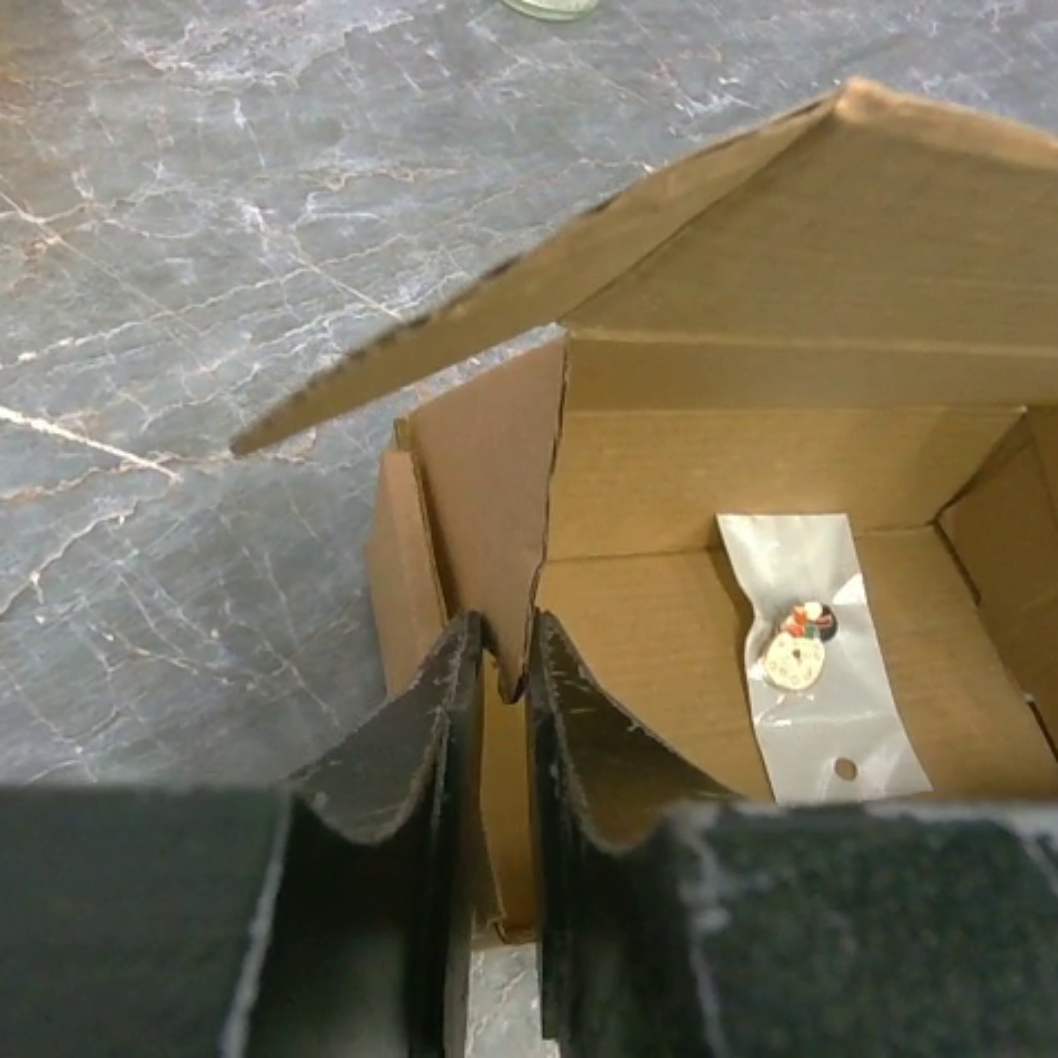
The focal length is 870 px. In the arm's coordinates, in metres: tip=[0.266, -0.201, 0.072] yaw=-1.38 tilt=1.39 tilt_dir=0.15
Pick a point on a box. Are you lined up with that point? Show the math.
Box: at (919, 318)
Spot straight below the gripper: (502, 640)
Gap right in the image ≈ 0.055 m
Gap up in the image ≈ 0.040 m
Image right, in the arm's axes = (cos(yaw), sin(yaw)) = (cos(-1.38), sin(-1.38)) = (0.190, -0.982)
Image up, in the arm's axes = (-sin(yaw), cos(yaw)) = (0.982, 0.190)
Move = gap right × image right + gap up × image up = 0.055 × (0.190, -0.982) + 0.040 × (0.982, 0.190) = (0.050, -0.046) m
Target = tip + move = (0.266, -0.201) + (0.050, -0.046) = (0.316, -0.247) m
Distance to move = √(0.050² + (-0.046)²) = 0.068 m
Lined up (within 0.02 m)? 0.068 ≥ 0.02, so no
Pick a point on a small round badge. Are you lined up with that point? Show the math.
Small round badge: at (796, 652)
Spot straight below the gripper: (502, 640)
Gap right in the image ≈ 0.094 m
Gap up in the image ≈ 0.028 m
Image right, in the arm's axes = (cos(yaw), sin(yaw)) = (cos(-1.38), sin(-1.38)) = (0.190, -0.982)
Image up, in the arm's axes = (-sin(yaw), cos(yaw)) = (0.982, 0.190)
Move = gap right × image right + gap up × image up = 0.094 × (0.190, -0.982) + 0.028 × (0.982, 0.190) = (0.045, -0.087) m
Target = tip + move = (0.266, -0.201) + (0.045, -0.087) = (0.311, -0.288) m
Distance to move = √(0.045² + (-0.087)²) = 0.098 m
Lined up (within 0.02 m)? 0.098 ≥ 0.02, so no
